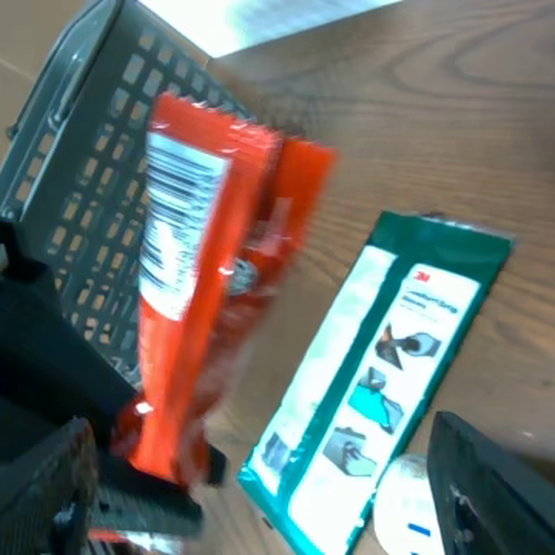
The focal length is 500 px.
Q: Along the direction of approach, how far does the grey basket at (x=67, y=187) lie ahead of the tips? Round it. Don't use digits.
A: Thirty-seven centimetres.
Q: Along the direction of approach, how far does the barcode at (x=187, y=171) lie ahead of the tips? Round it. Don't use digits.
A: Two centimetres.
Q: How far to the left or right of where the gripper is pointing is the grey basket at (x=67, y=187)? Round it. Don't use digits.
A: Seventeen centimetres to the left.
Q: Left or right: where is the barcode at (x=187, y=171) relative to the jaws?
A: Left.
